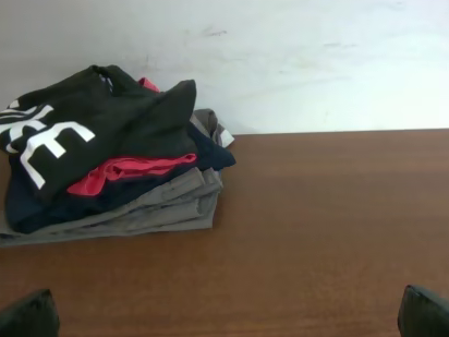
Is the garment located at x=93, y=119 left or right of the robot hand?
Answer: With respect to the fingers, the garment located at x=93, y=119 is located on the left.
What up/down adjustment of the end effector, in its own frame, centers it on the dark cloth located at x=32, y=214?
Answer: The up/down move of the end effector in its own frame that lines it up with the dark cloth located at x=32, y=214 is 12.4 cm down.
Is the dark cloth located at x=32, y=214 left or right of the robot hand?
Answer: With respect to the fingers, the dark cloth located at x=32, y=214 is located on the left.
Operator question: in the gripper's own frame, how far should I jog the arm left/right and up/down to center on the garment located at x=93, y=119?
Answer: To line the gripper up with the garment located at x=93, y=119 in its own frame, it should move 15.3 cm left and 3.8 cm down.
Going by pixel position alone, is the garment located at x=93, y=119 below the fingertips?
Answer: No.
